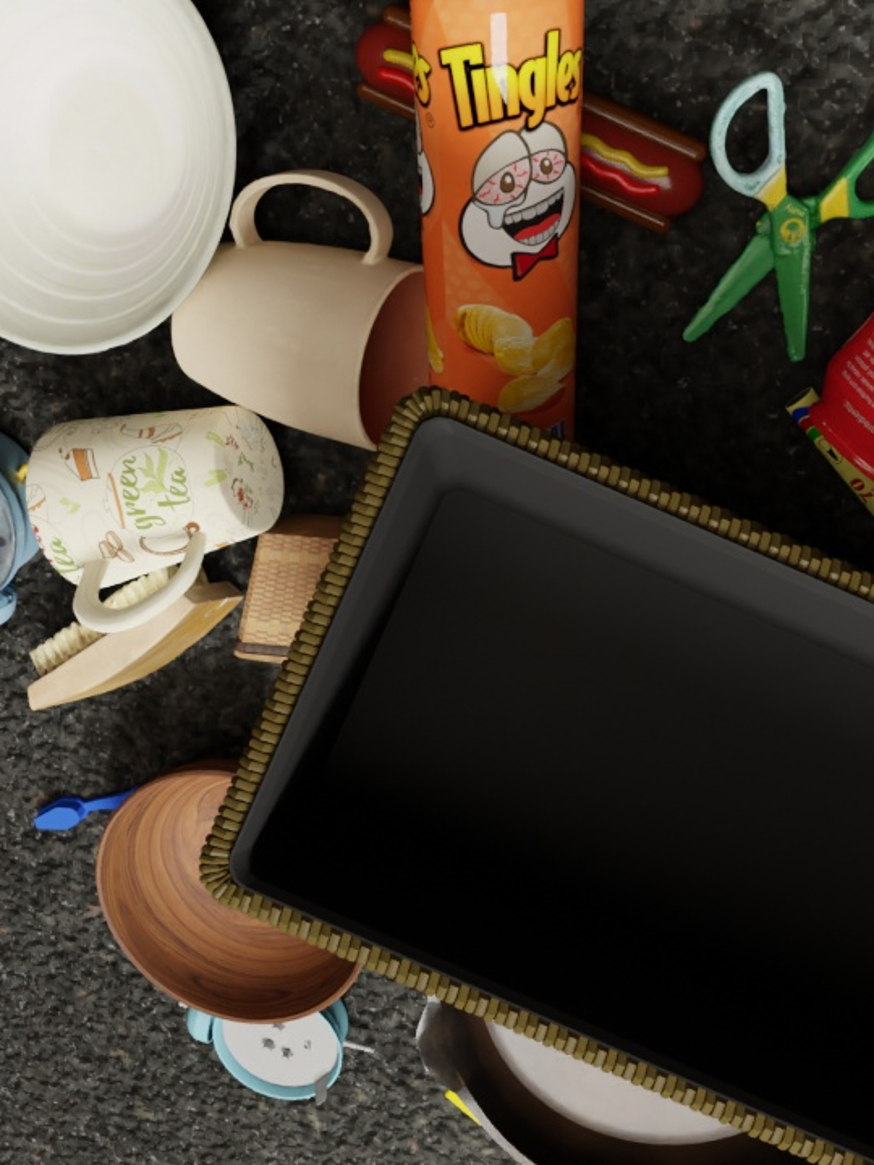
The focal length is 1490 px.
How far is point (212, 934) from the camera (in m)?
0.740
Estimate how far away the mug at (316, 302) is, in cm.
64.2
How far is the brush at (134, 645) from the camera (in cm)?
75.5
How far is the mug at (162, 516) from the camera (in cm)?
67.9
